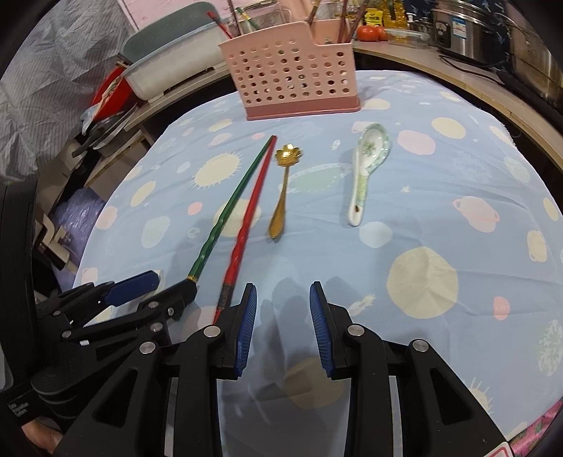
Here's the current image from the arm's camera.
(1) what is distance between the spot at (141, 131) and the spot at (267, 272)
(in cm) Answer in JSON.
Solution: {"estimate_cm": 73.1}
(2) am i right that the spot at (113, 174) is further from camera than the spot at (233, 193)
Answer in JSON.
Solution: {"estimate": true}
(3) How far off is the spot at (303, 232) from whoever took this picture in cm? Answer in JSON.
Solution: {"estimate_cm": 16.8}
(4) Which is the more faraway one, the spot at (122, 327) or the spot at (272, 77)? Answer in JSON.
Solution: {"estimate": "spot at (272, 77)"}
